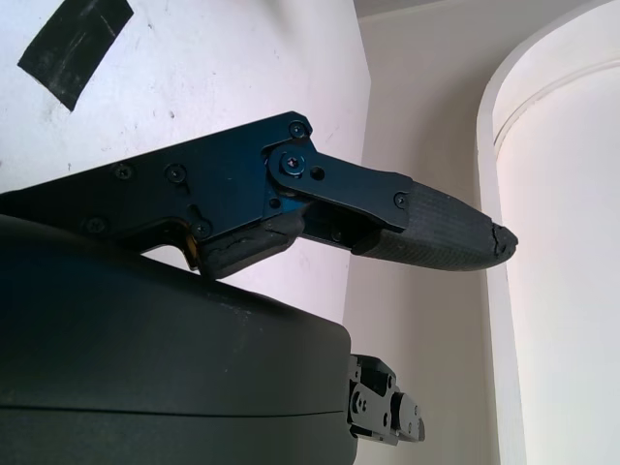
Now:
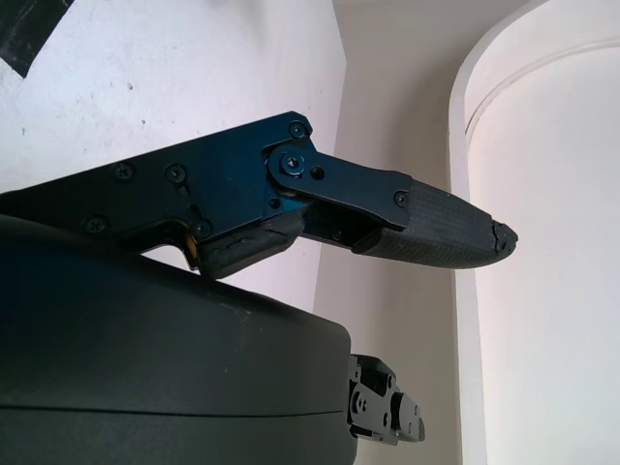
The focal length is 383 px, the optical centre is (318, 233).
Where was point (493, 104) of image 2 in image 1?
[522, 118]
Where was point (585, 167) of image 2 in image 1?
out of view
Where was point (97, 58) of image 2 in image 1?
[141, 87]
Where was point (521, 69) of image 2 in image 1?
[551, 82]
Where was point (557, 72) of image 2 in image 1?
[589, 85]
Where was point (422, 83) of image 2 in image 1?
[449, 99]
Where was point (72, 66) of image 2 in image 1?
[117, 97]
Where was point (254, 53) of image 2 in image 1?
[287, 75]
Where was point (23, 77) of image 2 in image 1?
[71, 110]
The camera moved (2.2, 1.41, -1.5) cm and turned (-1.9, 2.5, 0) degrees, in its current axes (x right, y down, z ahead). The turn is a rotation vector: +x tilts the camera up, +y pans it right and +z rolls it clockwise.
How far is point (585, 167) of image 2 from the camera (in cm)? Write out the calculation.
Match in image 1: out of view, so can't triangulate
Depth by eye ≈ 89.3 cm
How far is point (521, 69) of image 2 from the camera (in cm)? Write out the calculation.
Match in image 1: (551, 82)
Lens distortion: small
With the camera's turn undone = (551, 82) rotated by (1.9, -2.5, 0) degrees = (532, 71)
Disparity in x = 532 - 521 = 11 px
Pixels from centre = 532 - 318 = 214 px
Depth = (focal length × move right - pixels from centre × move ahead) / disparity = (383 × 2.2 - 214 × (-1.5)) / 11 = (842.6 - (-321)) / 11 = 1163.6 / 11 = 105.8 cm
